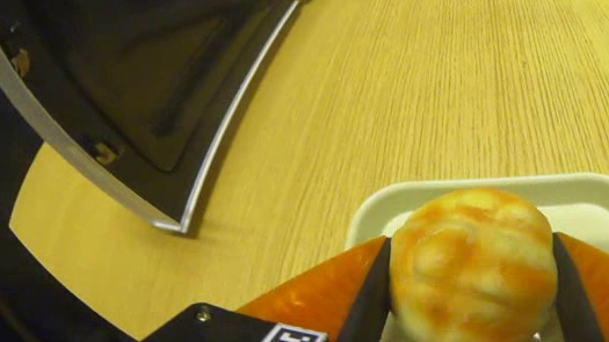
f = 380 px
The round golden bun at <472, 268> or the wooden table at <602, 68>, which one's closer?
A. the wooden table B. the round golden bun
B
checking depth order, point <602, 292> or point <448, 227> nearer the camera?
A. point <602, 292> B. point <448, 227>
A
camera to point <252, 81> distance pls
A. 16.8 cm B. 7.7 cm C. 79.3 cm D. 36.5 cm
D
What is the depth value of point <272, 64>?
A. 16.9 cm B. 37.0 cm
B
What depth does the camera see point <302, 307> at?
A. 41.1 cm B. 21.2 cm C. 10.9 cm
C
the depth at point <382, 312>?
A. 5.7 cm B. 12.2 cm C. 2.7 cm D. 1.2 cm
B
Find the depth of point <553, 291>.
A. 10.3 cm B. 43.6 cm C. 89.6 cm D. 21.2 cm
A
